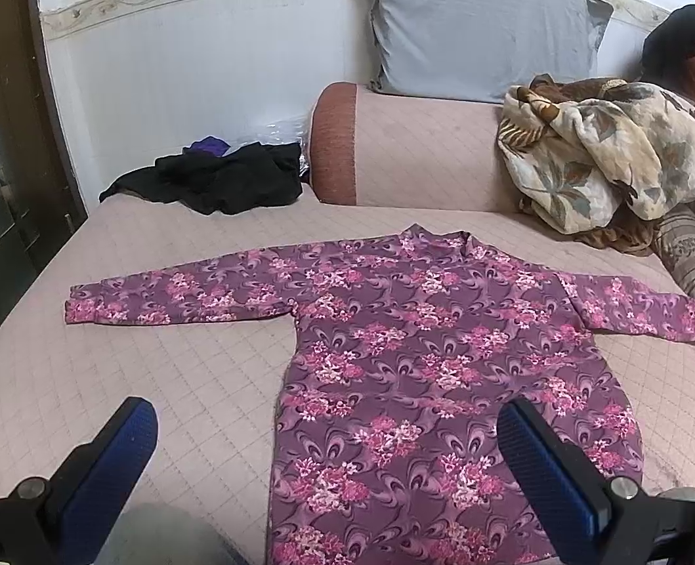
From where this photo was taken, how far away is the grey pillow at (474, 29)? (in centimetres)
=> 81.2 centimetres.
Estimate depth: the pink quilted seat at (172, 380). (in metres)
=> 0.479 metres.
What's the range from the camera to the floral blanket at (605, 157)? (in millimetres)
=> 650 millimetres.
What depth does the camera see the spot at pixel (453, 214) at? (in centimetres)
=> 85.1 centimetres.
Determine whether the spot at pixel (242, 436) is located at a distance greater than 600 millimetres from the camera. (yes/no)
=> No.
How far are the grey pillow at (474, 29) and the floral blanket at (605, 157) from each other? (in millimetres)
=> 451 millimetres.
